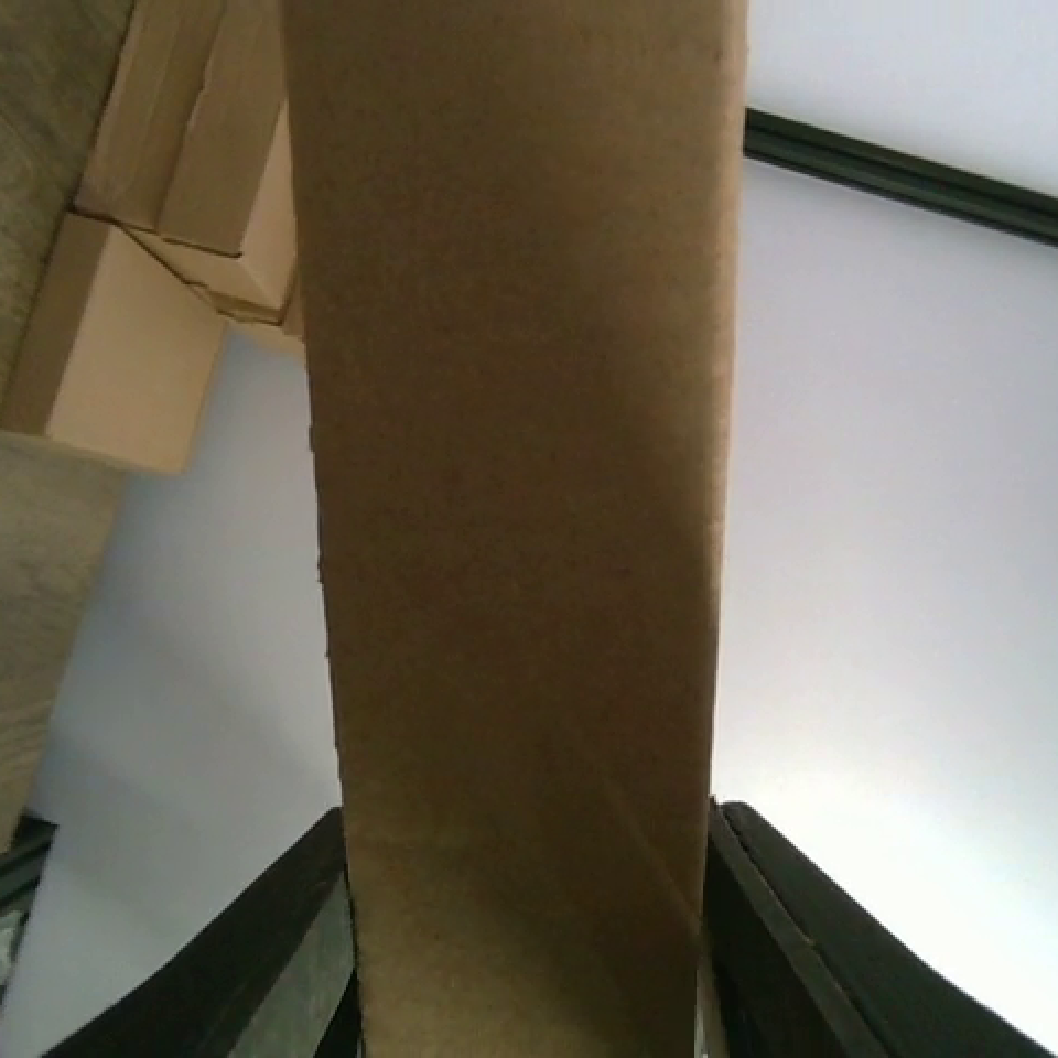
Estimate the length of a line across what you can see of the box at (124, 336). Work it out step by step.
Actual size ≈ 13.5 cm
Endpoints: (88, 455), (150, 255)
Size in pixels = √((150 - 88)² + (455 - 255)²) = 209 px
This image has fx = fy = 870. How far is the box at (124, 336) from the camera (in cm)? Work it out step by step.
Depth = focal length · actual size / size in pixels = 870 · 13.5 / 209 = 56.2 cm
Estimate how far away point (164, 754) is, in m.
0.716
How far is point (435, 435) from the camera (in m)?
0.067
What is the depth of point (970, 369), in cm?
76.2
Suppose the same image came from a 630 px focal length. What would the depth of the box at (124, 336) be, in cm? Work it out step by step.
Depth = focal length · actual size / size in pixels = 630 · 13.5 / 209 = 40.7 cm
